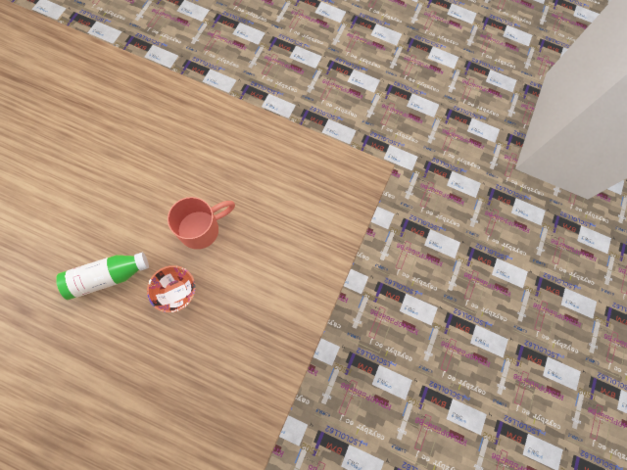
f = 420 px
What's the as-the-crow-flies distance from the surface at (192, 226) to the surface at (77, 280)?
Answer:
208 mm
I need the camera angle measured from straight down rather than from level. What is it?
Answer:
17 degrees
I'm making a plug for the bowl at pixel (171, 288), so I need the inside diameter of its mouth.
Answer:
75 mm
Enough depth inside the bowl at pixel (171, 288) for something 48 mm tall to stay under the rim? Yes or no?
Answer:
no
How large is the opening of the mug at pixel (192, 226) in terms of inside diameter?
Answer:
73 mm
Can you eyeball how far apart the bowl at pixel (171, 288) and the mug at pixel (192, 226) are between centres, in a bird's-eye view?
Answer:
120 mm
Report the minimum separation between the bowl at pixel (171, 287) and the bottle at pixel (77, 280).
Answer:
21 mm
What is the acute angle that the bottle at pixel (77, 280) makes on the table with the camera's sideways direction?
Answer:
20 degrees
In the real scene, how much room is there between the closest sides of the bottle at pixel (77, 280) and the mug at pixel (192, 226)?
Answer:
64 mm
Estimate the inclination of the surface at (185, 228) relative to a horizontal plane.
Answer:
1 degree
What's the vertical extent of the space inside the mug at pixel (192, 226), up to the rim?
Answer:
67 mm
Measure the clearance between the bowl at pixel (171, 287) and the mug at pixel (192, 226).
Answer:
42 mm
